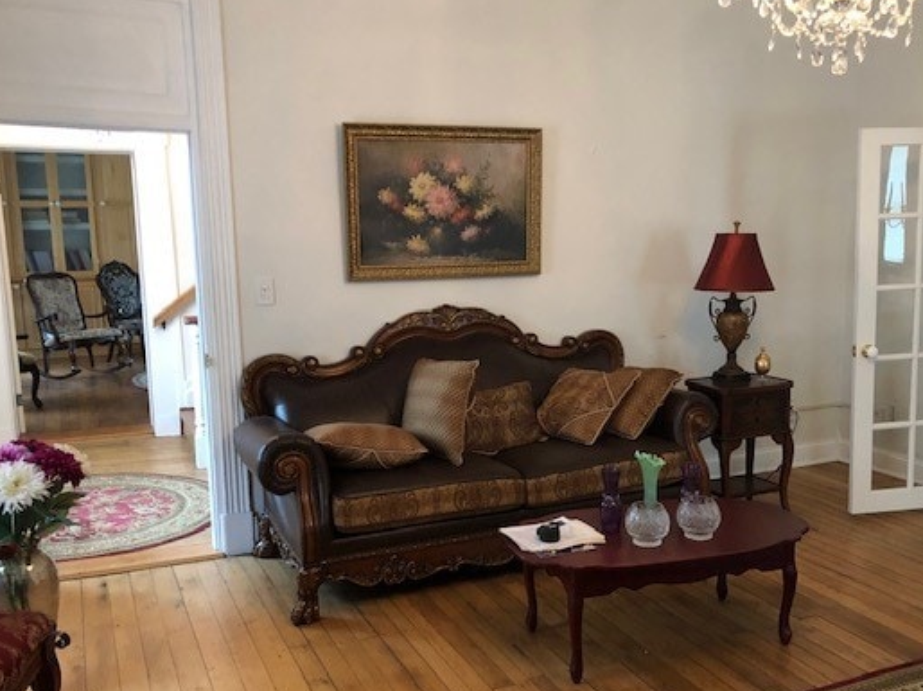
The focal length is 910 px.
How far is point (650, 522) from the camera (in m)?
3.043
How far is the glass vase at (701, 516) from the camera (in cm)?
310.0
